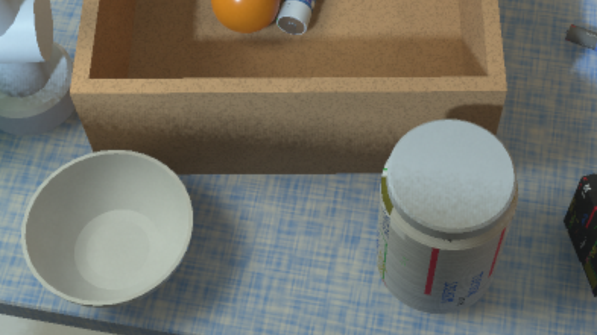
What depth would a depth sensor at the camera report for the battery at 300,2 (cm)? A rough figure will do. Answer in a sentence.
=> The range from the camera to the battery at 300,2 is 89 cm.
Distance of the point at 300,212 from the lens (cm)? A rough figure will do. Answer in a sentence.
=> The picture puts the point at 300,212 at a depth of 83 cm.
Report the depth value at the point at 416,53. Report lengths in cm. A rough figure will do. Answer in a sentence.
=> The camera depth at the point at 416,53 is 89 cm.
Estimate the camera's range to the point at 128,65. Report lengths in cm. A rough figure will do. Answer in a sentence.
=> Relative to the camera, the point at 128,65 sits at a depth of 89 cm.
